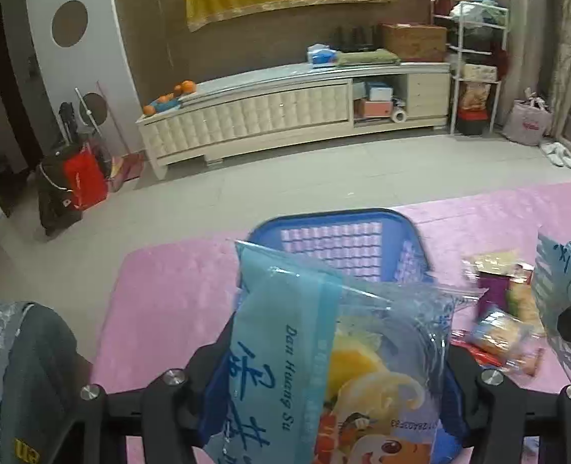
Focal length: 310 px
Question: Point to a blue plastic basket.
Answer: (341, 240)

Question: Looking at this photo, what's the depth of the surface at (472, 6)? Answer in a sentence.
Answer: The camera's distance to the surface at (472, 6) comes out to 967 mm.

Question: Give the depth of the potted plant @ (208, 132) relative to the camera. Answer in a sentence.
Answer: I can't answer that: there isn't a potted plant in the photo.

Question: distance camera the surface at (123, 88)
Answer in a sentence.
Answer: Seen from the camera, the surface at (123, 88) lies at a depth of 1435 mm.

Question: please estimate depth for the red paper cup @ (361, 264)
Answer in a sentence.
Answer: The camera can't see the red paper cup from here.

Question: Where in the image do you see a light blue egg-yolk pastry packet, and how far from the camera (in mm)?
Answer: (326, 380), 80 mm

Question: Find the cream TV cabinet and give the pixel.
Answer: (296, 109)

